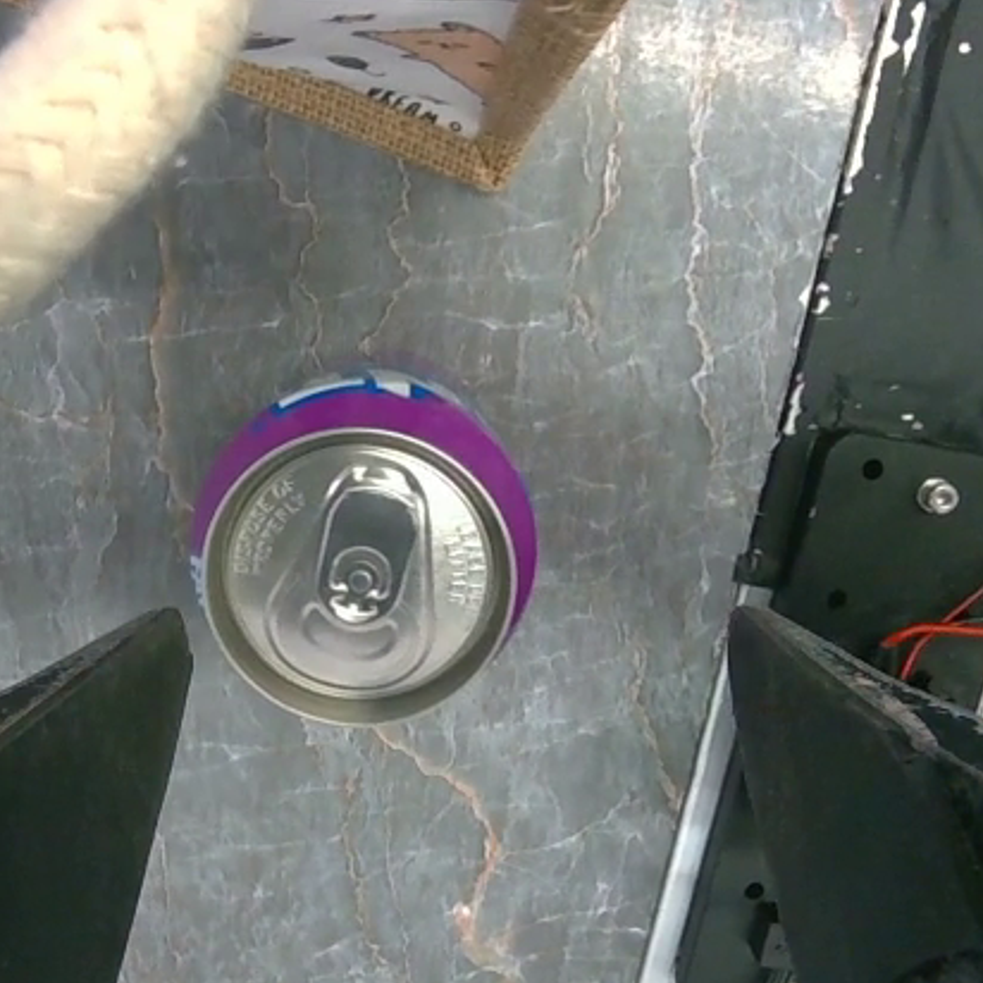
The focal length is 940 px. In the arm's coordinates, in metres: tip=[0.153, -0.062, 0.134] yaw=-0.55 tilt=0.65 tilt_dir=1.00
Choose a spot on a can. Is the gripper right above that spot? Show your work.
Can: pixel (366, 530)
Where the gripper would land: (453, 600)
Gap right in the image ≈ -0.014 m
Gap up in the image ≈ 0.013 m
Image right, in the arm's axes = (cos(yaw), sin(yaw)) = (cos(-0.55), sin(-0.55)) = (0.853, -0.523)
Image up, in the arm's axes = (-sin(yaw), cos(yaw)) = (0.523, 0.853)
Move = gap right × image right + gap up × image up = -0.014 × (0.853, -0.523) + 0.013 × (0.523, 0.853) = (-0.005, 0.018) m
New position = tip + move = (0.153, -0.062) + (-0.005, 0.018) = (0.148, -0.044) m
Length of the move = √((-0.005)² + 0.018²) = 0.019 m
Lined up (within 0.02 m)? 0.019 < 0.02, so yes
